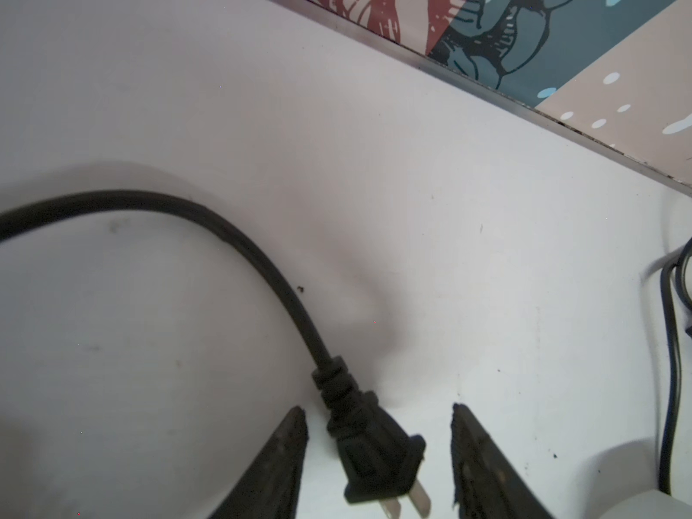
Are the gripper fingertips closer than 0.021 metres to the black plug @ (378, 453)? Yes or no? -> yes
